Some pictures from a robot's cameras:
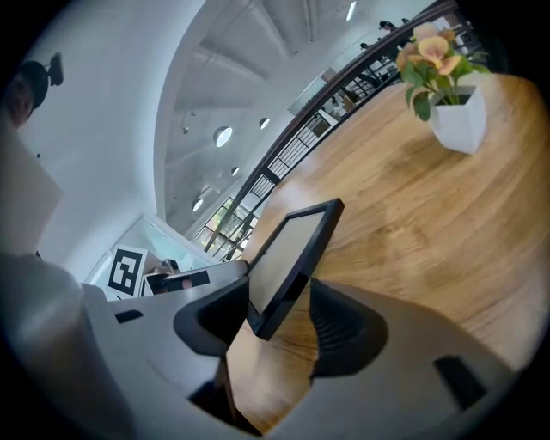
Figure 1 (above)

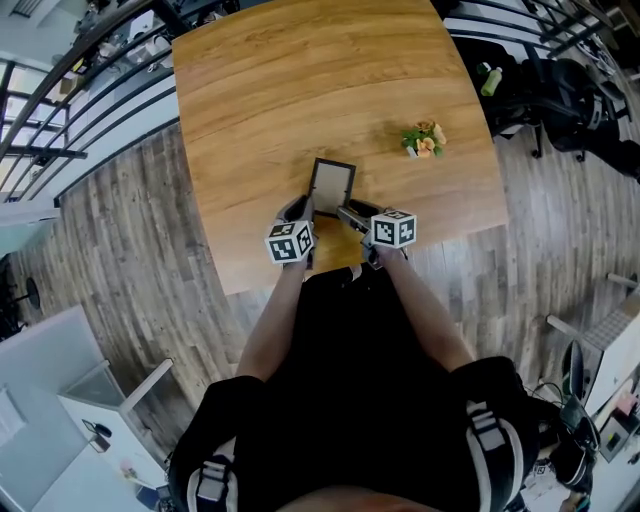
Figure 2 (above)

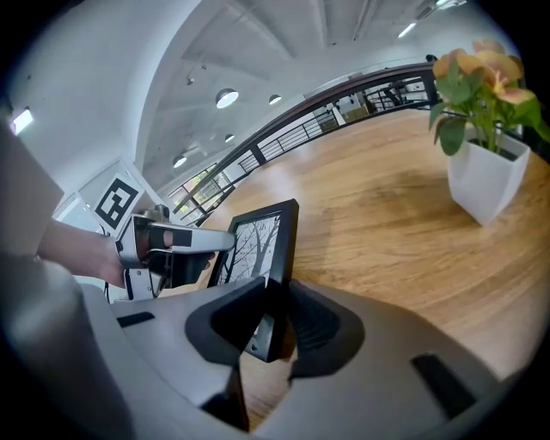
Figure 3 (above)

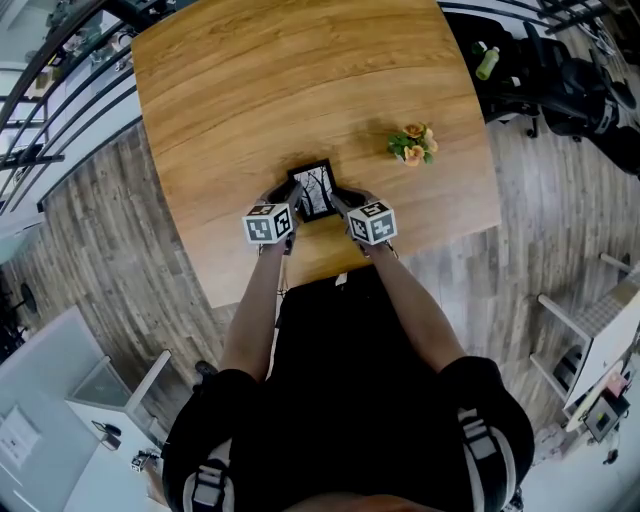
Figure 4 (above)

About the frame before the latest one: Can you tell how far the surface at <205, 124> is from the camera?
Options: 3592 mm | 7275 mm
3592 mm
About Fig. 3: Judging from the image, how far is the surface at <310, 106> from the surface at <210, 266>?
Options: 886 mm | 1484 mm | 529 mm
886 mm
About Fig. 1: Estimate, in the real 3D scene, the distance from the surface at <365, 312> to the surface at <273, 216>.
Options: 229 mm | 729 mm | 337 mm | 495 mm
495 mm
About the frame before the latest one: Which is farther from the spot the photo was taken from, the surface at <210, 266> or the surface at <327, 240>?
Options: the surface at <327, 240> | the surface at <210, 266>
the surface at <210, 266>
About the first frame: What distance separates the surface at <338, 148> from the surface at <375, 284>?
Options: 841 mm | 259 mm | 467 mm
467 mm
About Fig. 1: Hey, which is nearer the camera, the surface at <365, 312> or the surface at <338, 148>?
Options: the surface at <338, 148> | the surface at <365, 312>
the surface at <365, 312>
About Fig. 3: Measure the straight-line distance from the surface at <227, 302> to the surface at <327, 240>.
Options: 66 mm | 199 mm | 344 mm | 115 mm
115 mm
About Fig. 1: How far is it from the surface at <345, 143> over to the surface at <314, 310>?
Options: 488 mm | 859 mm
488 mm
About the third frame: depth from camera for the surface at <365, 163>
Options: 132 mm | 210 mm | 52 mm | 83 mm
210 mm
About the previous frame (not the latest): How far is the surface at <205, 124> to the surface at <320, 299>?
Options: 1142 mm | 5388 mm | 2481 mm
5388 mm
